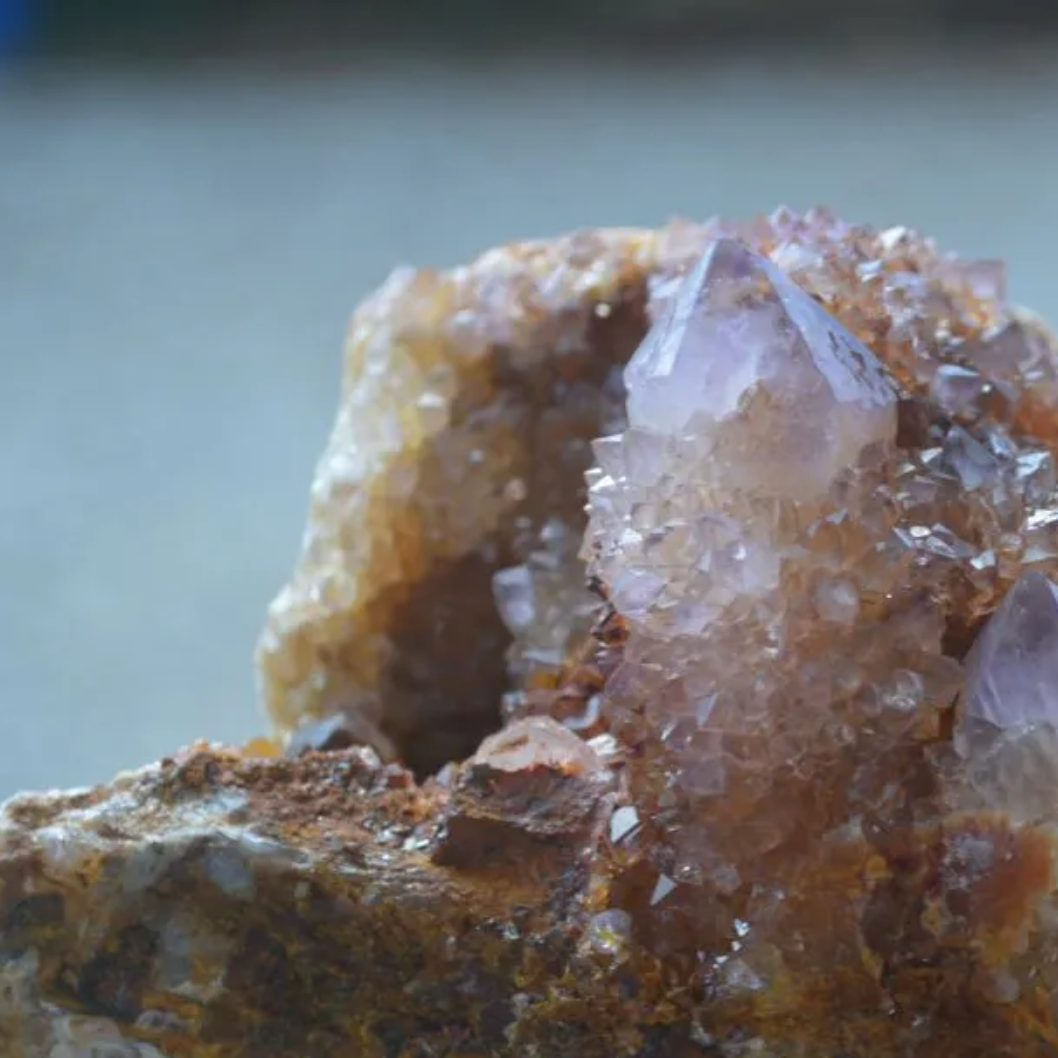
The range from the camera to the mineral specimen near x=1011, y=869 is 258 mm.
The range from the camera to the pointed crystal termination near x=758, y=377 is 262 mm.
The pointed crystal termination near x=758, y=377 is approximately 16 mm in width.
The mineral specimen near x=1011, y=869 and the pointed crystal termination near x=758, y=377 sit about 36 mm from each other.
